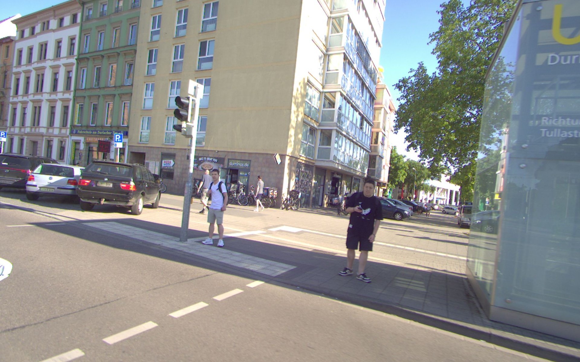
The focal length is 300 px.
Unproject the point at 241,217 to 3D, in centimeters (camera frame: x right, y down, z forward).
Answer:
(-219, 120, 1321)

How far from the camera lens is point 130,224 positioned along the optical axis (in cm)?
864

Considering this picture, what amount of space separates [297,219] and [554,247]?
1086cm

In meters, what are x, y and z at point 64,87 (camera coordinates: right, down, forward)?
(-23.29, -9.99, 30.56)

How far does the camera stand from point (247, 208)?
17.1m

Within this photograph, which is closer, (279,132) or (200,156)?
(279,132)

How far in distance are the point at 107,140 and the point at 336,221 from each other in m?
23.0

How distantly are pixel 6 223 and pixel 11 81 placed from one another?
42021 millimetres

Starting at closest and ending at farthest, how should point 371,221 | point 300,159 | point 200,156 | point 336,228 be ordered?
point 371,221
point 336,228
point 300,159
point 200,156

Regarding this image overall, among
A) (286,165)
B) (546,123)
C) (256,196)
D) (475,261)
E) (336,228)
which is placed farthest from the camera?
(286,165)

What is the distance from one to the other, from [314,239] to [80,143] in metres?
29.2

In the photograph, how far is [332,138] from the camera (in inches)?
862

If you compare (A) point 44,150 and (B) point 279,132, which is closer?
(B) point 279,132

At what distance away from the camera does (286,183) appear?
739 inches

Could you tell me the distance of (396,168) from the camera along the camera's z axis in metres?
56.2

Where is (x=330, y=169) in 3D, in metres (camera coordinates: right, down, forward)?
(3.23, -1.58, 24.45)

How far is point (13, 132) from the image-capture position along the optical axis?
3515 cm

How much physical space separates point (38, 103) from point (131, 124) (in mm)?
16320

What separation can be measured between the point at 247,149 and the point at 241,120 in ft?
6.52

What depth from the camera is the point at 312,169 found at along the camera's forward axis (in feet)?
73.4

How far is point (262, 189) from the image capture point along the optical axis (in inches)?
625

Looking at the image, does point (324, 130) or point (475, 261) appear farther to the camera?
point (324, 130)

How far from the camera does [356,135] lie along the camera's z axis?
26.6m
